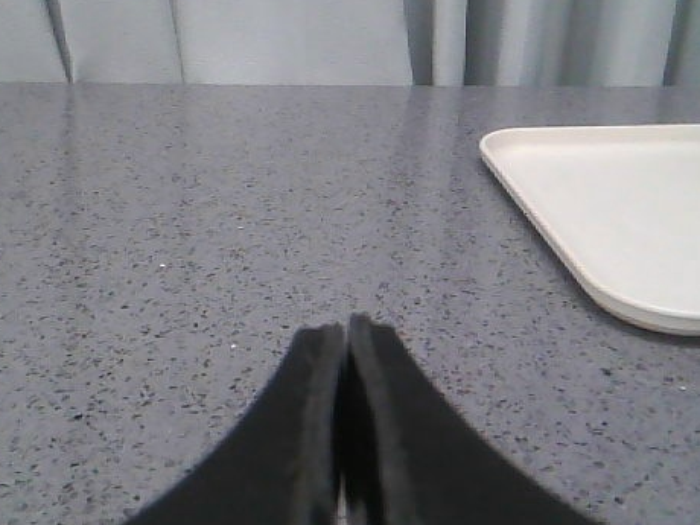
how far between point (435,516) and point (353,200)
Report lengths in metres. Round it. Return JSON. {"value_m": 0.33}
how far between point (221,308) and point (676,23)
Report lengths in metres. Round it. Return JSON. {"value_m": 0.49}
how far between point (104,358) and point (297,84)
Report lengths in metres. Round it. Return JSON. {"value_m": 0.38}
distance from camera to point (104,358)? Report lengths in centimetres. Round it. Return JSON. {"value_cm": 26}
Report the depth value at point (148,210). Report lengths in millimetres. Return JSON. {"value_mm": 373}
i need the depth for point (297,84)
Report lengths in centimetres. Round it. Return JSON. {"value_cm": 59}
